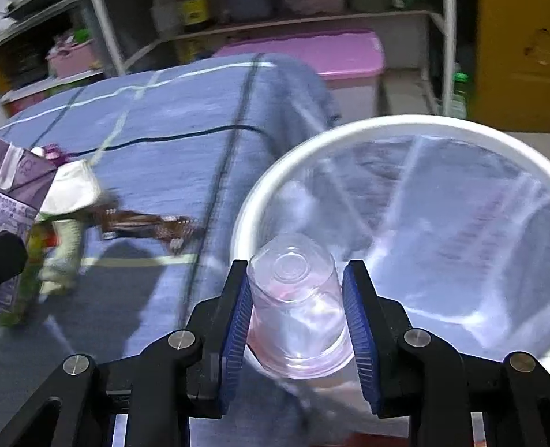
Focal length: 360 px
> What's the distance to the point at (262, 270) from the camera position? Answer in a sentence.
The camera is 15.1 cm from the point at (262, 270).
> Out of the point at (163, 106) and the point at (189, 176), which one is the farther away? Answer in a sentence.
The point at (163, 106) is farther.
> From the camera, how far is the point at (182, 29)? Tell me briefly.
115.1 cm or so.
> In terms of depth, which comes first from the camera: the point at (37, 47) or the point at (531, 196)? Tell me briefly.
the point at (531, 196)
> How far from the camera would you say the point at (105, 281) is? Tell me briefly.
About 22.2 cm.
